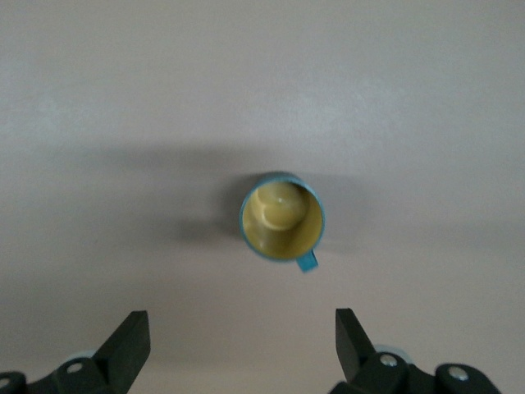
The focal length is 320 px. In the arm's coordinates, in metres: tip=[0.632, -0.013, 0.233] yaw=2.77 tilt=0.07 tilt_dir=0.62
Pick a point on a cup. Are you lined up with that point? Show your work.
Cup: pixel (281, 215)
Going straight down, the gripper lands at: (261, 213)
Error right in the picture ~ 0.025 m
Error up in the picture ~ -0.002 m
Picture right, in the arm's axes = (cos(yaw), sin(yaw)) = (cos(2.77), sin(2.77)) = (-0.932, 0.363)
Picture up, in the arm's axes = (-sin(yaw), cos(yaw)) = (-0.363, -0.932)
Move = error right * picture right + error up * picture up = 0.025 * (-0.932, 0.363) + (-0.002) * (-0.363, -0.932) = (-0.023, 0.011) m
New position = tip + move = (0.632, -0.013) + (-0.023, 0.011) = (0.609, -0.002) m
Length of the move = sqrt((-0.023)**2 + 0.011**2) = 0.025 m
Lined up (within 0.02 m)? 0.025 >= 0.02, so no
